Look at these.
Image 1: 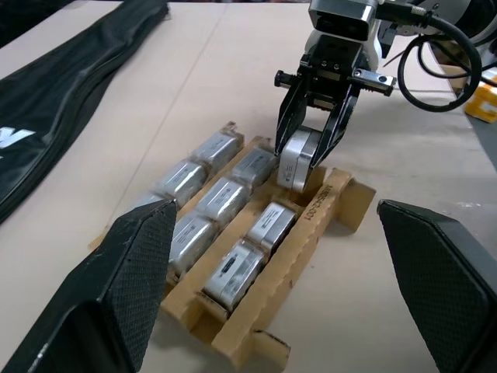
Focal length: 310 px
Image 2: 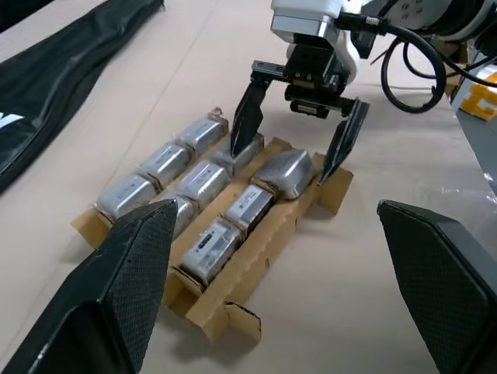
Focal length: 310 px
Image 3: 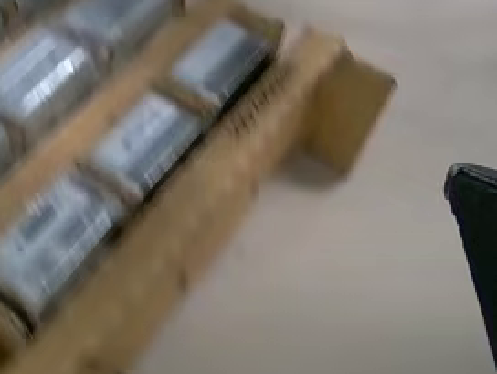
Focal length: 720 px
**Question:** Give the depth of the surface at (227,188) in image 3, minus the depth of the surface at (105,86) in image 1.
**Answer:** -21.6 centimetres

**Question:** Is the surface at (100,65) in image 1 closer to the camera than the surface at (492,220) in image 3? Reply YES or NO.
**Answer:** NO

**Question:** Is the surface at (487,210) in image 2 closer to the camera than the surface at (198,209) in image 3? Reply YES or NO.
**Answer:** NO

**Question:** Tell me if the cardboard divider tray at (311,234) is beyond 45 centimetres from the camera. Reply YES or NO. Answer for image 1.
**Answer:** NO

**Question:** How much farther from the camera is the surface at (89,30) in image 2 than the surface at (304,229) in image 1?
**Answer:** 25.6 centimetres

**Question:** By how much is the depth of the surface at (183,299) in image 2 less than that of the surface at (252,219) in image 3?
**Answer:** 4.1 centimetres

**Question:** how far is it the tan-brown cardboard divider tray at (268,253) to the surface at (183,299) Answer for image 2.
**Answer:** 6.9 centimetres

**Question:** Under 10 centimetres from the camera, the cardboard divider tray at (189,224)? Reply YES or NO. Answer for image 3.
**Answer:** NO

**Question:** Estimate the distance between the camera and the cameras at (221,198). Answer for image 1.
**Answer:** 23.7 centimetres

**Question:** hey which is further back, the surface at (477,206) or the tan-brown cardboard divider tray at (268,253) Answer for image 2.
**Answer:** The surface at (477,206)

